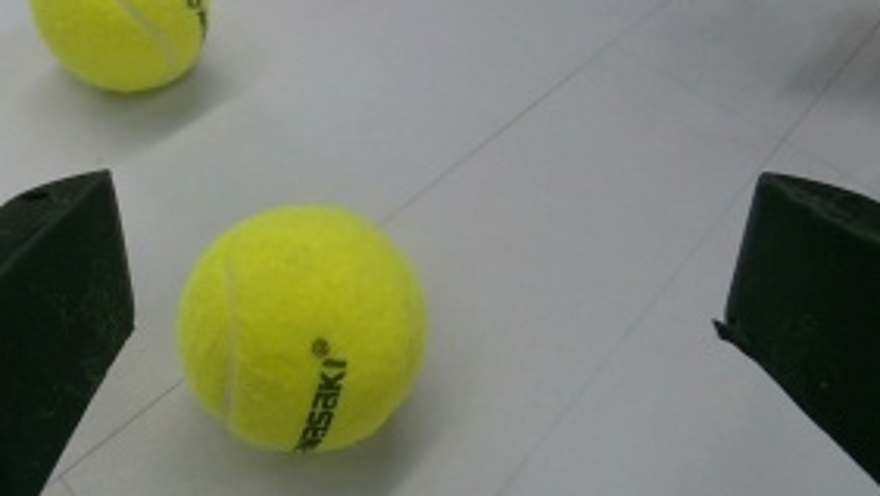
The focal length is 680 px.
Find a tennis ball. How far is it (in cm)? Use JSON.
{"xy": [301, 301], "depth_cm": 15.4}
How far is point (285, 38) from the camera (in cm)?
30.8
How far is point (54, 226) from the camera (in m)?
0.080
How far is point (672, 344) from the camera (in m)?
0.227
